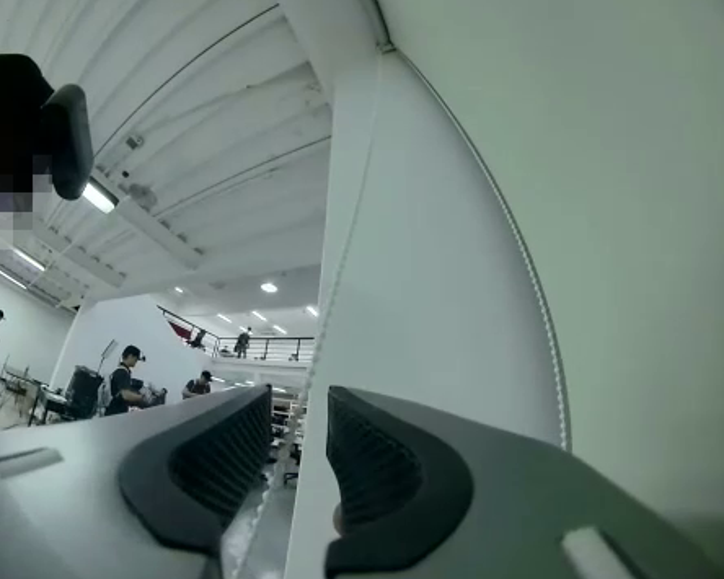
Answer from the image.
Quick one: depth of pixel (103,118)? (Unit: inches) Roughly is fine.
Pixel (103,118) sits about 30 in away.
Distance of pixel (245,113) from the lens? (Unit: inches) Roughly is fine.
Around 40 in.
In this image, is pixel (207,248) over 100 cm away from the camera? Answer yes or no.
Yes.
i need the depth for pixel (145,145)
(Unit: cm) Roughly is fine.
Its depth is about 103 cm.
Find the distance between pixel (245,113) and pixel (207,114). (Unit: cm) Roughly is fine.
Approximately 23 cm.
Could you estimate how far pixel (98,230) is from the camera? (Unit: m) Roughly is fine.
I'd estimate 1.62 m.
